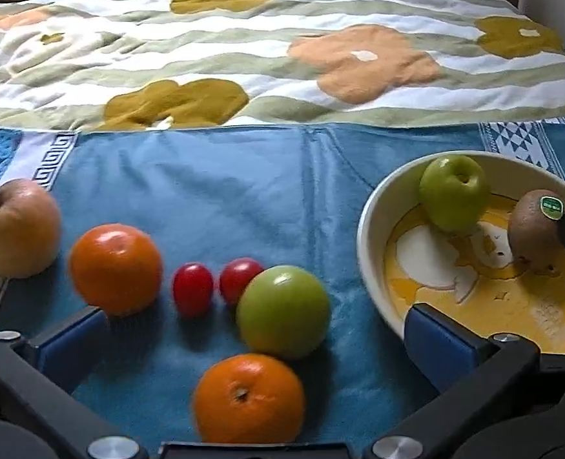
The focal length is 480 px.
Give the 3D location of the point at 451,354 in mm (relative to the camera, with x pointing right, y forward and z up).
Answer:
(42, 113, -31)

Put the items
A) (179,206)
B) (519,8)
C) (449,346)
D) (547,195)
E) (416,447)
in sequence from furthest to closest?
(519,8) → (179,206) → (547,195) → (449,346) → (416,447)

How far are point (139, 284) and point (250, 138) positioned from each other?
7.70 inches

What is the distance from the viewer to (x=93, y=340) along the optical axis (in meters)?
0.130

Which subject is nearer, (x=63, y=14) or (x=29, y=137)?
(x=29, y=137)

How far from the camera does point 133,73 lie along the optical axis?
89.8 centimetres

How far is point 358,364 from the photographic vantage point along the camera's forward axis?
0.282 meters

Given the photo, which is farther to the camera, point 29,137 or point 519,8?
point 519,8

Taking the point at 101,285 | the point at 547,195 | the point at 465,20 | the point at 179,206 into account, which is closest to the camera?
the point at 101,285

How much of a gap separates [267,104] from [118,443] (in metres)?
0.769

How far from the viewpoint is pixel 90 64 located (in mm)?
932

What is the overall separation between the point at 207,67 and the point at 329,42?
259mm

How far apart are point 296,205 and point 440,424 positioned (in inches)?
12.20

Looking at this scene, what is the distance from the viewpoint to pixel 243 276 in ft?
0.999

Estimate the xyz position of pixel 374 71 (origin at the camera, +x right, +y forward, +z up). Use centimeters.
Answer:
(17.4, 85.8, 29.2)

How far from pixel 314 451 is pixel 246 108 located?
76.3cm

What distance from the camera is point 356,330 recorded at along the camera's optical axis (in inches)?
11.71

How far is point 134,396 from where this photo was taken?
0.273 metres

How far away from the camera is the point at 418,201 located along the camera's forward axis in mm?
359

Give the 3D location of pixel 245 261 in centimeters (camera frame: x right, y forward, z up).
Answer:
(-2.4, 31.3, -2.1)

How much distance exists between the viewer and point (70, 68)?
0.922 metres

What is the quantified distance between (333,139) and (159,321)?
8.81 inches

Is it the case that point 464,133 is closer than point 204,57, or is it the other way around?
point 464,133
